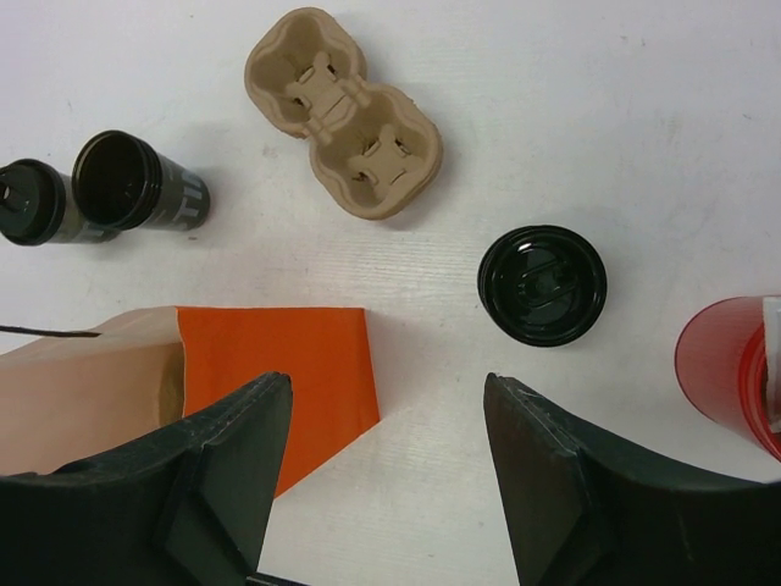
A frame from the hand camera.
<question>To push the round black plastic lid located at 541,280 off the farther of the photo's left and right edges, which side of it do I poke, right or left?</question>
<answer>right</answer>
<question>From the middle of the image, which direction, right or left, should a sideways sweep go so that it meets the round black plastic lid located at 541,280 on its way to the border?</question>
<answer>right</answer>
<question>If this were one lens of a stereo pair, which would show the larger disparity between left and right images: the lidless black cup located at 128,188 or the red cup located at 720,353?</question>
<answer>the red cup</answer>
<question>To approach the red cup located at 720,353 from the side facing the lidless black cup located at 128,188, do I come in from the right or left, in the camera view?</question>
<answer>left</answer>
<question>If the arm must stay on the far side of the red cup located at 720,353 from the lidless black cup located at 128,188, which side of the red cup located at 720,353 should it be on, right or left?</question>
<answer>right</answer>
